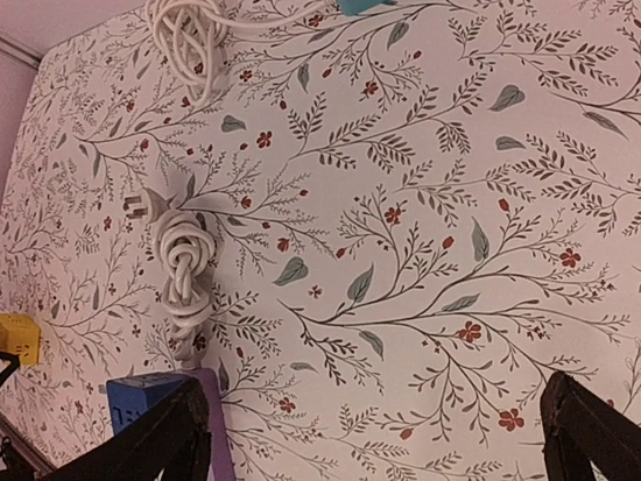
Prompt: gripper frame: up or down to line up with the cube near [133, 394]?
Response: Down.

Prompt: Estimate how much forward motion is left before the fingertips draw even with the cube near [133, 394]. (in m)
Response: About 0.094 m.

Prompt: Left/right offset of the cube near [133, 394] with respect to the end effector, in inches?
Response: Left 7.0 in.

